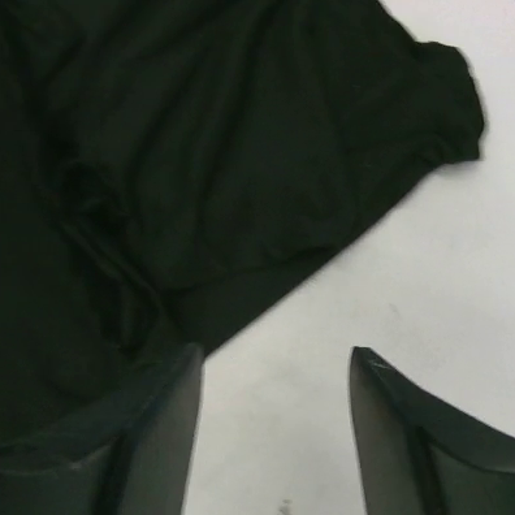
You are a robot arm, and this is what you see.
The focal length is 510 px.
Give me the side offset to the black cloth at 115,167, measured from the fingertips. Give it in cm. left by 9.5
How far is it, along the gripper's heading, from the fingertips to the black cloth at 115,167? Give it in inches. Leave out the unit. 6.5
